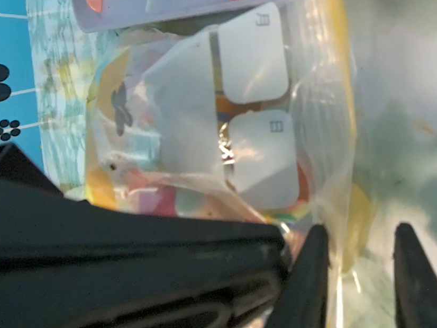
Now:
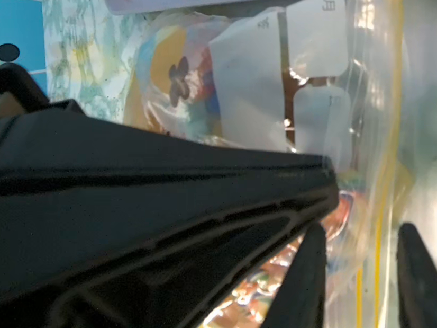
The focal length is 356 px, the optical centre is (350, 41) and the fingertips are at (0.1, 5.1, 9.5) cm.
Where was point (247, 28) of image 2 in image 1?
[184, 50]
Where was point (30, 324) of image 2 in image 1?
out of view
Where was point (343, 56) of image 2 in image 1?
[282, 76]
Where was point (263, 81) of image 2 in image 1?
[199, 107]
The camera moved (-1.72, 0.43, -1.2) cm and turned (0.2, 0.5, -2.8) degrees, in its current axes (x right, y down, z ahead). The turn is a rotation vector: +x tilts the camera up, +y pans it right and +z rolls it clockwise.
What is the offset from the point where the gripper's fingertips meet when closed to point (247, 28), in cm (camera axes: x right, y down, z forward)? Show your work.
In image 1: (184, 50)
Lens distortion: small
Without the rotation = (184, 50) rotated by (-0.2, -0.5, 2.8) degrees = (180, 43)
Shift in x = 180 − 247 = -67 px
Pixels from centre = 180 − 350 = -170 px
Depth = (focal length × move right − pixels from centre × move ahead) ÷ shift = (356 × (-1.72) − (-170) × (-1.2)) ÷ (-67) = (-612.32 − 204) ÷ (-67) = -816.32 ÷ (-67) = 12.2 cm
Right of the camera = (x − centre x) × depth ÷ focal length = (247 − 350) × 12.2 ÷ 356 = -3.5 cm
Down from the camera = (y − centre y) × depth ÷ focal length = (28 − 41) × 12.2 ÷ 356 = -0.4 cm
From the fingertips = (right, down, depth) − fingertips = (-3.5, -0.4, 12.2) − (0.1, 5.1, 9.5) = (-3.6, -5.5, 2.7) cm
Between the fingers? no
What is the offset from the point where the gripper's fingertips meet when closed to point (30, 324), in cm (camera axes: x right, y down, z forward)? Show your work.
In image 1: out of view, so can't triangulate
Depth by eye ≈ 7.7 cm
Right of the camera ≈ -7.0 cm
Down from the camera ≈ 5.7 cm
From the fingertips = (right, down, depth) − fingertips = (-7.0, 5.7, 7.7) − (0.1, 5.1, 9.5) = (-7.1, 0.6, -1.8) cm
Between the fingers? no
